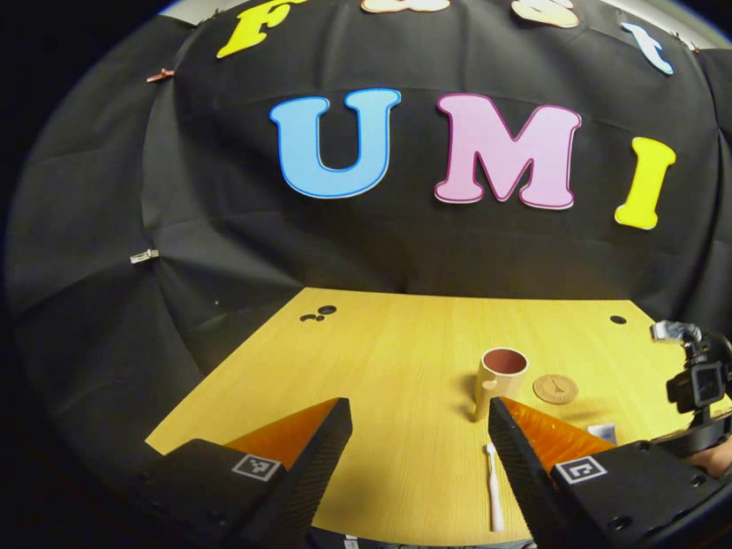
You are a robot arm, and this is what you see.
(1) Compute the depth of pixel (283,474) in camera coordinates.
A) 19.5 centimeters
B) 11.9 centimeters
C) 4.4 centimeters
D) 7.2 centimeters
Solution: D
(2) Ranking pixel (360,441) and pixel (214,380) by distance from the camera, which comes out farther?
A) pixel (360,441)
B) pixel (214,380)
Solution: B
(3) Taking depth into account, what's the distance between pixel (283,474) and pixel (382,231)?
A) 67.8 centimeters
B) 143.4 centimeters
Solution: A
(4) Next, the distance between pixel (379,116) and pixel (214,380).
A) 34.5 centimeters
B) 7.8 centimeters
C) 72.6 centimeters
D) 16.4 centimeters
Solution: C
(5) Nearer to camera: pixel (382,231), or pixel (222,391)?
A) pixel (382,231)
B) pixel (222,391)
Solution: B
